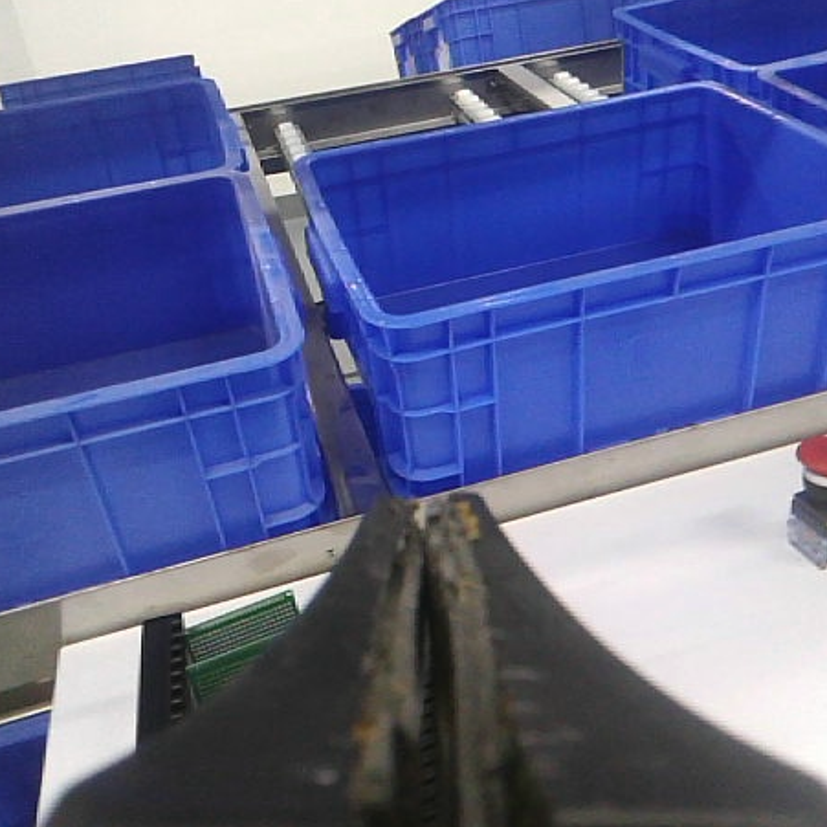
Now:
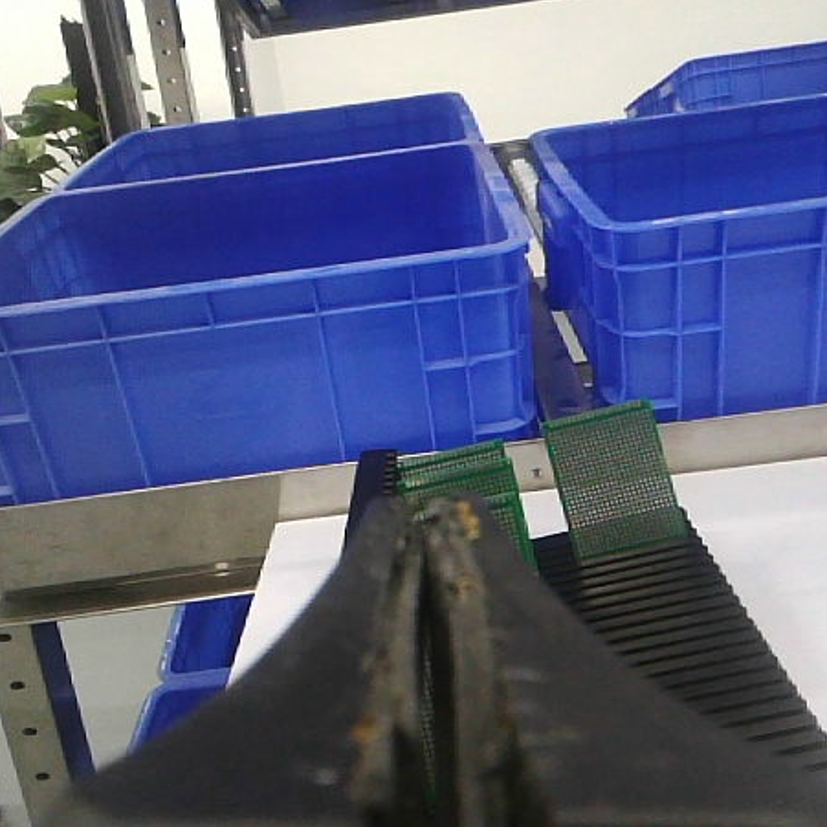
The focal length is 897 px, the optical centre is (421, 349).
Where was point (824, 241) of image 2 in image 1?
[582, 314]
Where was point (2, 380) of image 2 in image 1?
out of view
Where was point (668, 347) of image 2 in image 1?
[447, 421]
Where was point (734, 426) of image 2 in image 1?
[513, 483]
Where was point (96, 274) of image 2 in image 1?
out of view
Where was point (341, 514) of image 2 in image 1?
[135, 625]
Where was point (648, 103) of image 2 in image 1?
[412, 32]
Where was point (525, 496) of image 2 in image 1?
[321, 578]
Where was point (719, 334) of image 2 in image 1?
[494, 406]
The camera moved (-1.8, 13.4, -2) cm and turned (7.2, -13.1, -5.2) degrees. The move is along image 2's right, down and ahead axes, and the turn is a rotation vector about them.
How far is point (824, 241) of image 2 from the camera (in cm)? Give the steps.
Match in image 1: (582, 314)
Lens distortion: small
With the camera's turn undone = (582, 314) rotated by (-7.2, 13.1, 5.2) degrees = (805, 455)
Parallax in y = 455 - 241 = 214 px
Pixels from centre = 455 - 349 = 106 px
Depth = (focal length · move down - pixels from centre · move ahead) / parallax = (897 · 13.4 - 106 · (-2)) / 214 = (12019.8 - (-212)) / 214 = 12231.8 / 214 = 57.2 cm
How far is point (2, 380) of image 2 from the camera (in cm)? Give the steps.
Match in image 1: out of view, so can't triangulate
Estimated depth ≈ 58.6 cm
